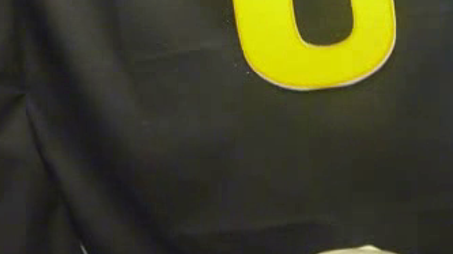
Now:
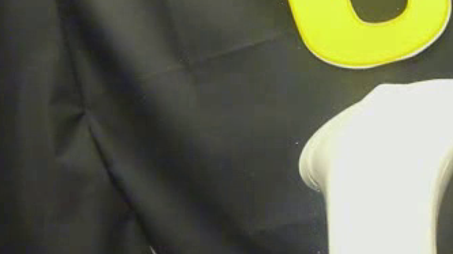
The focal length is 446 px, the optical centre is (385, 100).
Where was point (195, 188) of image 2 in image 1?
[121, 184]
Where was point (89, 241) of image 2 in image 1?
[17, 225]
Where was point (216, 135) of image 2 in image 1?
[147, 135]
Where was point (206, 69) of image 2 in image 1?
[145, 70]
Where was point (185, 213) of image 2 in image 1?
[109, 208]
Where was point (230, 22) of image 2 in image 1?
[175, 25]
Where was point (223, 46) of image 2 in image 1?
[165, 49]
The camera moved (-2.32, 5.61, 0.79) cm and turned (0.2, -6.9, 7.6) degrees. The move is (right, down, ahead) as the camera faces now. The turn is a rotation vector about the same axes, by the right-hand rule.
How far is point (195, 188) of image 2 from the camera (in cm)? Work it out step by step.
In image 1: (121, 184)
Lens distortion: too large to triangulate
Depth by eye ≈ 78.3 cm
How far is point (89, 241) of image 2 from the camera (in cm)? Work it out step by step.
In image 1: (17, 225)
Lens distortion: too large to triangulate
Depth by eye ≈ 65.6 cm
